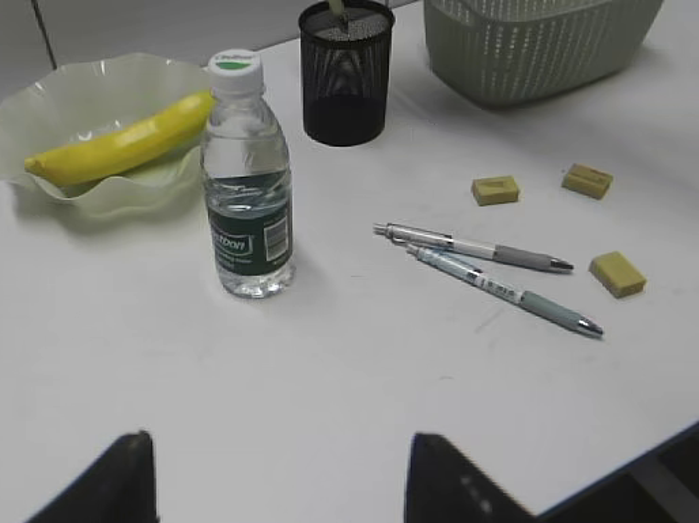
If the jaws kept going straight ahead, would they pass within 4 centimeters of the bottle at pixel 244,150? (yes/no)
Yes
